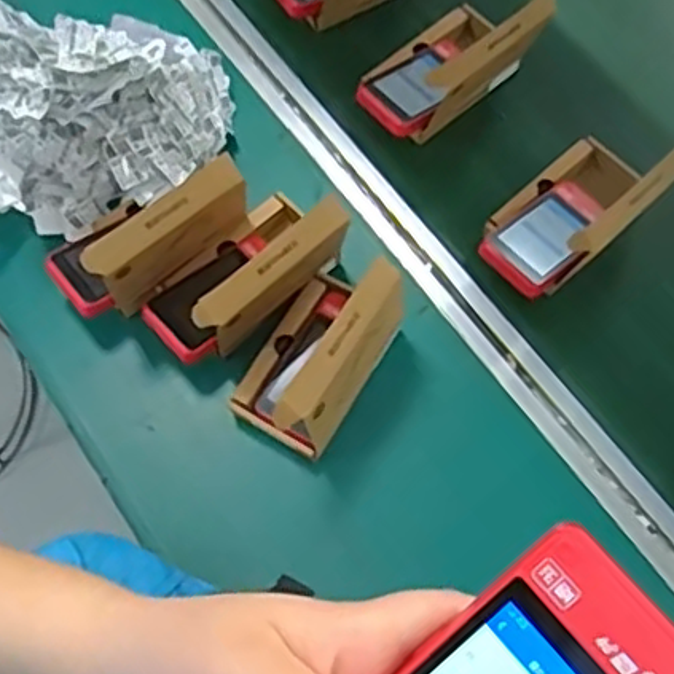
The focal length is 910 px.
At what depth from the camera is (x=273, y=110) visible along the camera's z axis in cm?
86.5

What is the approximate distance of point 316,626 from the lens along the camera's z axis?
298 millimetres

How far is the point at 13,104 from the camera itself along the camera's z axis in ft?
2.22

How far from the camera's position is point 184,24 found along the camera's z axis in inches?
35.54

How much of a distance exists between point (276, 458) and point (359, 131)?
329 millimetres

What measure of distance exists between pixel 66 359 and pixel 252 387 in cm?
17.2

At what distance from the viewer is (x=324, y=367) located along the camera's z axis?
0.63 m

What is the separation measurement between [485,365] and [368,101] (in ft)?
0.84

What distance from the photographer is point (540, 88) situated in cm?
88.8

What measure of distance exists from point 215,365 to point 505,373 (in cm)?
23.8

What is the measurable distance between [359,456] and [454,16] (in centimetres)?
44.1

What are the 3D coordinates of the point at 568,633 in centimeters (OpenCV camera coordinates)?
(7.2, 9.2, 28.2)

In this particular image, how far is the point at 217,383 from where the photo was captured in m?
0.76

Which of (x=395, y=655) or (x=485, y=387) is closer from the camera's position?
(x=395, y=655)

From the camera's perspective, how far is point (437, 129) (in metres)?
0.85

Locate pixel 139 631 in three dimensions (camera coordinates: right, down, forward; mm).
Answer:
(-66, 98, 309)

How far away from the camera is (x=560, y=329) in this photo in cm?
80.1

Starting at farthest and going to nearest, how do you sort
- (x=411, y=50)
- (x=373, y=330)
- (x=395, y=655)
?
(x=411, y=50) → (x=373, y=330) → (x=395, y=655)

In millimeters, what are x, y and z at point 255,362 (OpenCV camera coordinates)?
(-64, 20, 726)

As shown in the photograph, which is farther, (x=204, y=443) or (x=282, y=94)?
(x=282, y=94)

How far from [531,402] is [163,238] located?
12.48 inches

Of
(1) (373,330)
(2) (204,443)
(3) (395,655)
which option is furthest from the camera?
(2) (204,443)

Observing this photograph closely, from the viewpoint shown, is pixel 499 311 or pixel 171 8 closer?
pixel 499 311
